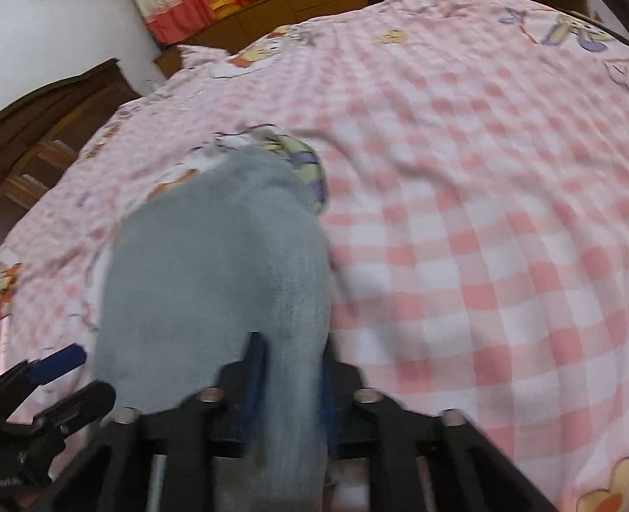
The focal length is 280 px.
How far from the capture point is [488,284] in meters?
0.117

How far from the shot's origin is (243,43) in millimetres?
1610

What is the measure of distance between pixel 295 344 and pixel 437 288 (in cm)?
7.4

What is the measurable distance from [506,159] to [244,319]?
0.195 m

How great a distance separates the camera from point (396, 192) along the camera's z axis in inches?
7.19

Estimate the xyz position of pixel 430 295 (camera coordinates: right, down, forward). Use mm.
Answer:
(57, 19, 130)

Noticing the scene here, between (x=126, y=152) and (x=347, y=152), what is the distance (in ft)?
1.878

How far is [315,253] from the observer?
0.445 feet

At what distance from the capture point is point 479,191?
0.487 ft

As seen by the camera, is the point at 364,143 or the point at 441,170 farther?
the point at 364,143

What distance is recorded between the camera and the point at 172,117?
0.473m

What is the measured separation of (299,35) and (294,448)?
30.10 inches

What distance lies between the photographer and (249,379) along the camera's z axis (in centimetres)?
8.7

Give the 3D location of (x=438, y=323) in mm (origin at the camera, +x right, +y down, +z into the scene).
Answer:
(58, 31, 119)

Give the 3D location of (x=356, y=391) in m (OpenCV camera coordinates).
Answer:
(0.014, 0.042, 0.081)

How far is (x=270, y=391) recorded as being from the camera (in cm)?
10.1

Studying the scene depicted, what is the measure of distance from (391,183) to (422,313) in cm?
9.9

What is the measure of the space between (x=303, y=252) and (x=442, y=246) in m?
0.076

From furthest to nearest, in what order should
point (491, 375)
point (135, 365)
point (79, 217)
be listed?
point (79, 217)
point (135, 365)
point (491, 375)

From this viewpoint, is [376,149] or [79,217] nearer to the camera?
[376,149]

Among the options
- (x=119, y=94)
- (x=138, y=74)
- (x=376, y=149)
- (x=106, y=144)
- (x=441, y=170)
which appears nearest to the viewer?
(x=441, y=170)

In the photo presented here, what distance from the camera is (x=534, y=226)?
4.67 inches

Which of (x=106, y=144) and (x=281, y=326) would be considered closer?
(x=281, y=326)
